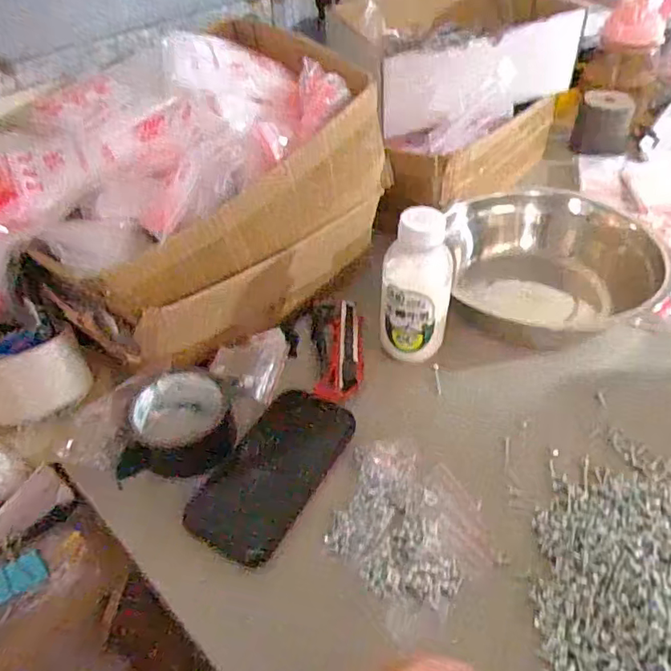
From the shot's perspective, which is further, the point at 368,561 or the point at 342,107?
the point at 342,107

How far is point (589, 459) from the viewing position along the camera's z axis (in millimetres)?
472

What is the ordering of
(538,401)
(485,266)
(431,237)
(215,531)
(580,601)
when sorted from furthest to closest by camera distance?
(485,266) → (538,401) → (431,237) → (215,531) → (580,601)

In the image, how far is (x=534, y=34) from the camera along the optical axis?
2.221 ft

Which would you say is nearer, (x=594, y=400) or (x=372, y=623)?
(x=372, y=623)

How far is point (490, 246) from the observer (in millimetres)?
648

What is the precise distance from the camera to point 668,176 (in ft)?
2.640

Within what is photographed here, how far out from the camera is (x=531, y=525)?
429 mm

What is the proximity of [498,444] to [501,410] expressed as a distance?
0.140 feet

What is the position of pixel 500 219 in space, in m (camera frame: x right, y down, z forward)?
(0.191, -0.134, 0.633)

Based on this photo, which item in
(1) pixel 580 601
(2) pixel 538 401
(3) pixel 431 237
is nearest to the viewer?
(1) pixel 580 601

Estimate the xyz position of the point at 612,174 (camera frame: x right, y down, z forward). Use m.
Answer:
(0.418, -0.243, 0.825)

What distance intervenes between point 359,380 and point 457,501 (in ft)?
0.510

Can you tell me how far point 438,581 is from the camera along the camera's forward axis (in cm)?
39.5

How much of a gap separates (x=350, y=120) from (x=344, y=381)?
0.247m

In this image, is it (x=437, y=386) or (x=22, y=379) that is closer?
(x=22, y=379)

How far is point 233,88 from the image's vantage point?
1.725 feet

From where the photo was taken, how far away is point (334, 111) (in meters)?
0.489

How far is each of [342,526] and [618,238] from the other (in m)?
0.420

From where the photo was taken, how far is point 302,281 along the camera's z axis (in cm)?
58.0

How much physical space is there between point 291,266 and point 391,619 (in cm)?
32.7

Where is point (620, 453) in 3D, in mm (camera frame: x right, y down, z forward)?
(247, 102, 474)

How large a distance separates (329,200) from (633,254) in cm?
32.7
